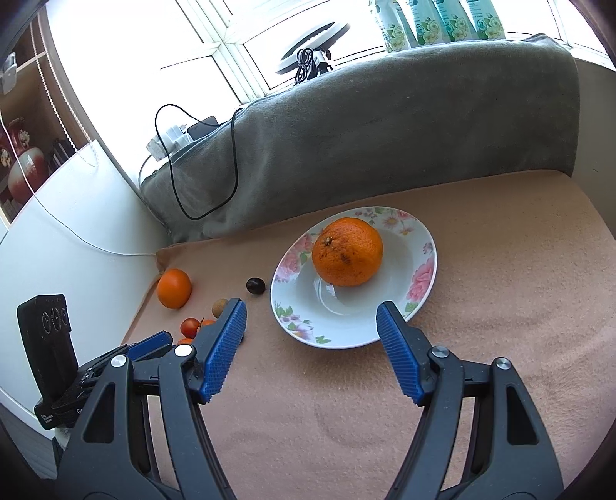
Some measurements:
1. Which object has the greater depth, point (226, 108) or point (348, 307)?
The more distant is point (226, 108).
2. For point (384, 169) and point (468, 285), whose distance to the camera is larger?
point (384, 169)
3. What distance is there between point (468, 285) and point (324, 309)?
I'd say 148 mm.
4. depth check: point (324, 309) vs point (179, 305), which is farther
Point (179, 305).
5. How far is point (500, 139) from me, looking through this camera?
It's about 199 mm away.
